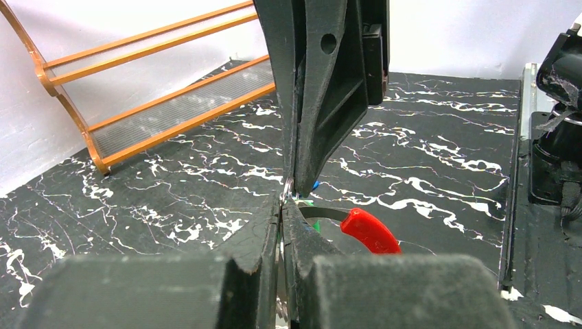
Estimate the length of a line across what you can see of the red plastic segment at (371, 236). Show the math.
Physical size: about 1.8 cm
Edges: (365, 245), (381, 222)
Apparent size = sqrt((381 - 365)^2 + (245 - 222)^2) = 28 px
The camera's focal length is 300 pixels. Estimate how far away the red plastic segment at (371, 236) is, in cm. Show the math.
Depth = focal length * physical size / apparent size = 300 * 1.8 / 28 = 19.3 cm
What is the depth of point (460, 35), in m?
0.579
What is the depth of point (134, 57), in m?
0.484
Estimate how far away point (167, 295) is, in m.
0.031
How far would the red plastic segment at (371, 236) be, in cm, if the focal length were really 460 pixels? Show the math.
Depth = focal length * physical size / apparent size = 460 * 1.8 / 28 = 29.6 cm
